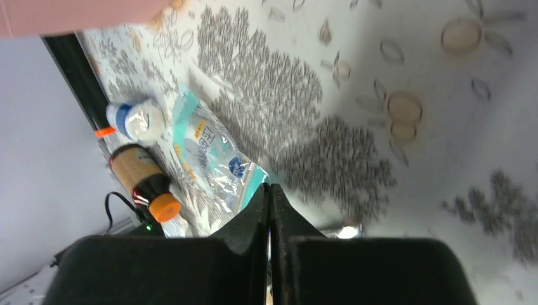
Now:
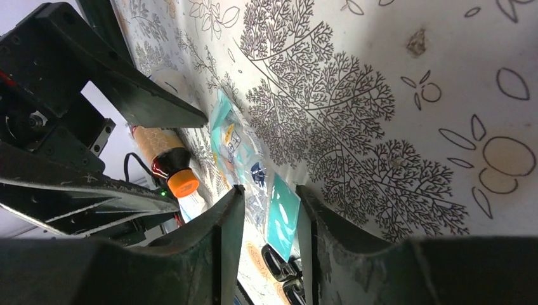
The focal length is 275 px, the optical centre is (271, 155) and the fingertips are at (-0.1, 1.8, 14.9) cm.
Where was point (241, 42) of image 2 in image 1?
[198, 60]
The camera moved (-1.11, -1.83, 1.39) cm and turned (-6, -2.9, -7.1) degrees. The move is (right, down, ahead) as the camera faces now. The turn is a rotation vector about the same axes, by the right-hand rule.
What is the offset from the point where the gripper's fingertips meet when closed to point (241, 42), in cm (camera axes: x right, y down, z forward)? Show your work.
In image 1: (198, 60)
Lens distortion: small
Without the rotation = (198, 60) rotated by (6, 2.9, 7.1) degrees = (224, 20)
Shift in y = 20 - 42 = -22 px
Pixels from centre = 20 - 155 = -135 px
Depth = (focal length * move down - pixels from centre * move ahead) / shift = (275 * (-1.83) - (-135) * 1.39) / (-22) = (-503.25 - (-187.65)) / (-22) = -315.6 / (-22) = 14.3 cm
Right of the camera = (x - centre x) * depth / focal length = (241 - 271) * 14.3 / 275 = -1.6 cm
Down from the camera = (y - centre y) * depth / focal length = (42 - 155) * 14.3 / 275 = -5.9 cm
Offset = (right, down, depth) - fingertips = (-1.6, -5.9, 14.3) - (-0.1, 1.8, 14.9) = (-1.5, -7.7, -0.6) cm
Would the fingertips close on that exact spot? no
